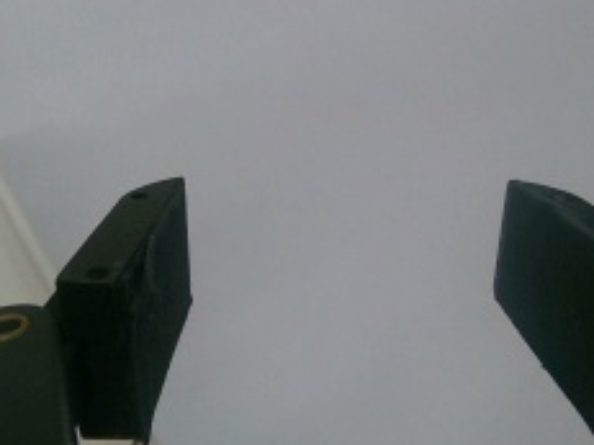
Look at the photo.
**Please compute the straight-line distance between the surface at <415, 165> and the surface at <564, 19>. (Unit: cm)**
Somewhere around 19.7 centimetres.

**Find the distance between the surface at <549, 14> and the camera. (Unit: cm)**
Estimated at 39.6 centimetres.

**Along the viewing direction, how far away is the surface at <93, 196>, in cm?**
Around 25.5 centimetres.

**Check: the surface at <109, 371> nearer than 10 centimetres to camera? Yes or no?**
Yes

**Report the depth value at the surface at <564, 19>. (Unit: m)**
The surface at <564, 19> sits about 0.397 metres away.

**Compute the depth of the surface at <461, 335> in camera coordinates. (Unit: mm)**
Around 253 millimetres.

